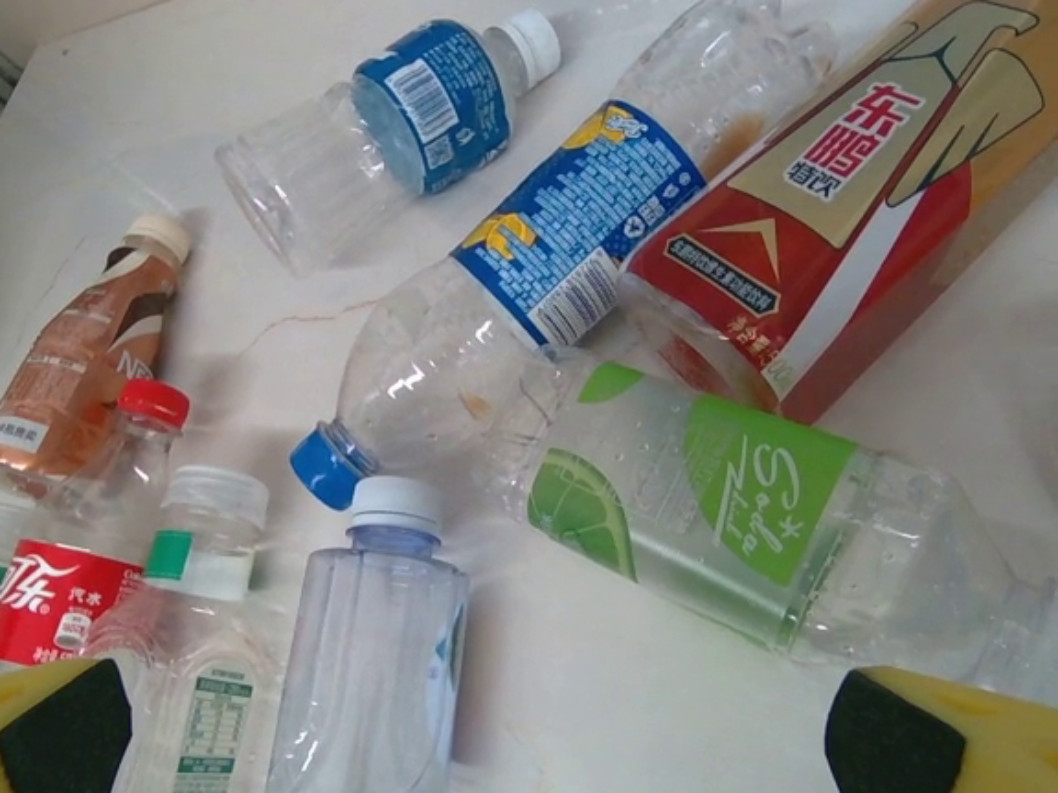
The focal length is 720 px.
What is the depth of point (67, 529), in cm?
29.5
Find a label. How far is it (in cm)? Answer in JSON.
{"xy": [550, 248], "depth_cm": 23.5}
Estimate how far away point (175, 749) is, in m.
0.242
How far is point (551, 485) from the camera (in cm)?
20.3
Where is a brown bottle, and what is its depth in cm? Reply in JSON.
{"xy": [52, 423], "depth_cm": 32.6}
